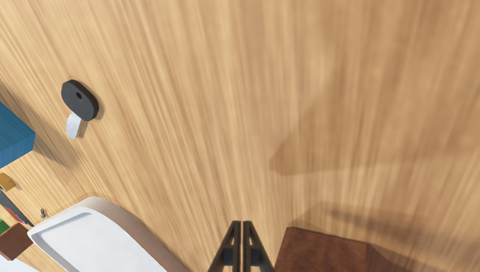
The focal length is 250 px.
Ignoring left-right and up-down, how far ahead of the fingers along the gripper's pointing direction is the block at (14, 241) in inches? -> ~6.9 inches.
Robot, is the nut at (5, 182) under 5 inches from your finger tips? -> No.
Robot, how far forward along the approach axis is the spot at pixel (81, 51) from your fingertips in inches? -> ~1.9 inches.
Can you tell me how I should move the hand, sideways, vertically and forward or back, to get to the key at (78, 106) in inches? -> 3.5 inches to the left, 1.2 inches up and 2.1 inches forward.
fingertips to the card at (13, 209), forward component along the tool axis only in inches? -> ~7.1 inches.
Relative to the gripper, how far over to the left or right is the bolt at (43, 213) in inches? -> 9.1 inches to the left.
The gripper should point straight at the block at (14, 241). How far must it move in each in-plane direction in inches? -> 13.3 inches to the left and 9.2 inches down.
Distance from the end of the fingers to the spot at pixel (125, 211), please. (in inches) -> ~5.3 inches.
